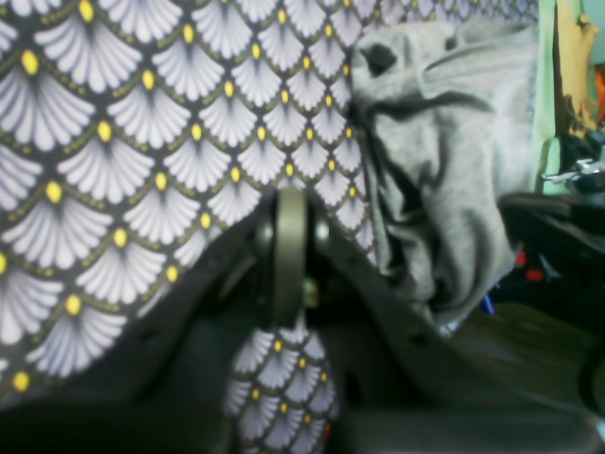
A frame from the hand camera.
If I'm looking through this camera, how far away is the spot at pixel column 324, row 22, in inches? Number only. 8.1
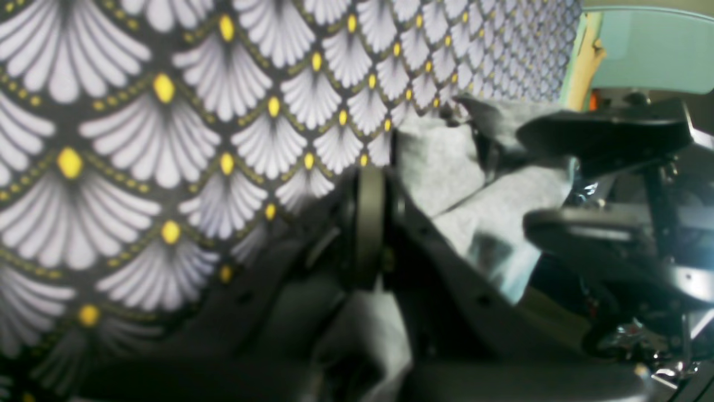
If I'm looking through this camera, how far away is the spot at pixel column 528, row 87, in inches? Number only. 16.8
